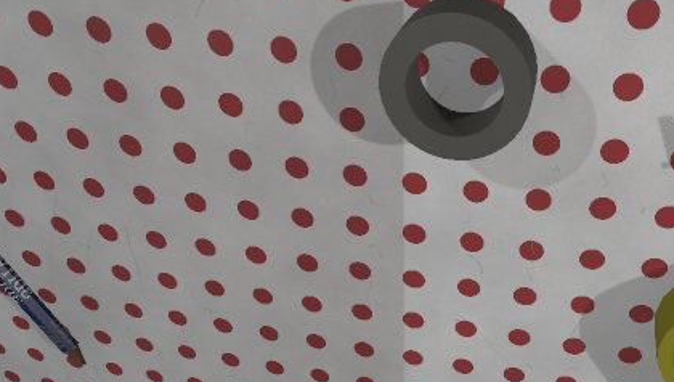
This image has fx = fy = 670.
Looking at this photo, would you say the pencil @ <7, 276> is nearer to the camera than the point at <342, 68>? No.
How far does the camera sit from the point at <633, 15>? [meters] It's 0.201 meters away.
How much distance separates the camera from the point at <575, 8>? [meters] It's 0.207 meters away.
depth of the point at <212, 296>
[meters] Looks like 0.330 meters.
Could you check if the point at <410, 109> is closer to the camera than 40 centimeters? Yes.
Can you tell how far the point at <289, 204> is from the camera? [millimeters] The depth is 285 millimeters.
